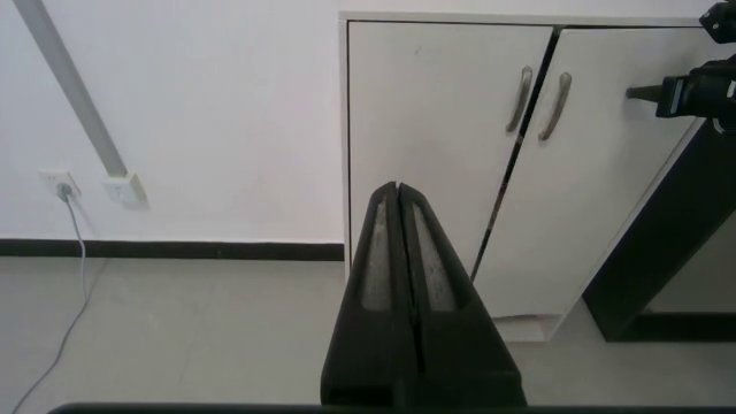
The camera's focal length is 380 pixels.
distance camera to the point at (221,99):
30.7 in
depth to the point at (629,247):
33.2 in
distance from camera to the point at (620,158):
22.1 in
camera range to the point at (619,24):
17.1 in
greater camera distance (the point at (567,52), the point at (634,393)):
The point at (634,393)
the point at (29,278) z distance from camera:
41.2 in
